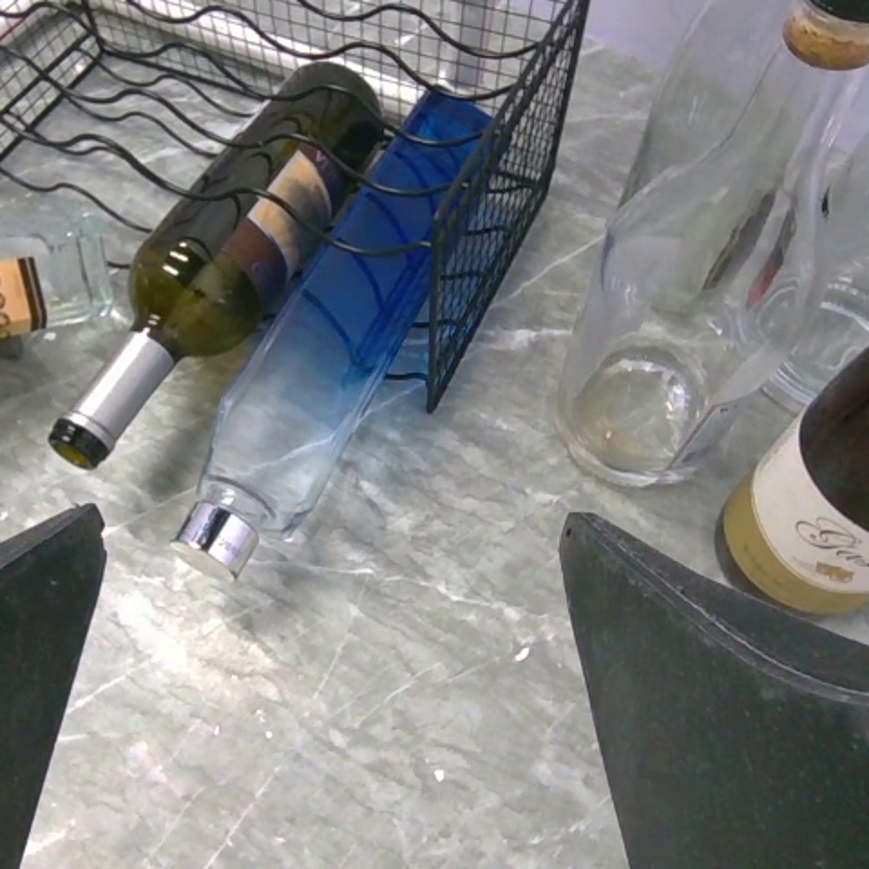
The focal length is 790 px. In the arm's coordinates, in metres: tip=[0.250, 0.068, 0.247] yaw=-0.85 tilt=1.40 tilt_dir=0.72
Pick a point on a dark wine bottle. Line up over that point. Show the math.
Dark wine bottle: pixel (223, 254)
Spot straight below the gripper: (364, 740)
Error right in the picture ≈ -0.070 m
Error up in the picture ≈ 0.224 m
Picture right, in the arm's axes = (cos(yaw), sin(yaw)) = (cos(-0.85), sin(-0.85)) = (0.660, -0.751)
Picture up, in the arm's axes = (-sin(yaw), cos(yaw)) = (0.751, 0.660)
Move = error right · picture right + error up · picture up = -0.070 · (0.660, -0.751) + 0.224 · (0.751, 0.660) = (0.122, 0.200) m
Goal = tip + move = (0.250, 0.068) + (0.122, 0.200) = (0.372, 0.268) m
Distance to move = √(0.122² + 0.200²) = 0.234 m
Lined up before the move (within 0.02 m)? 0.234 ≥ 0.02, so no
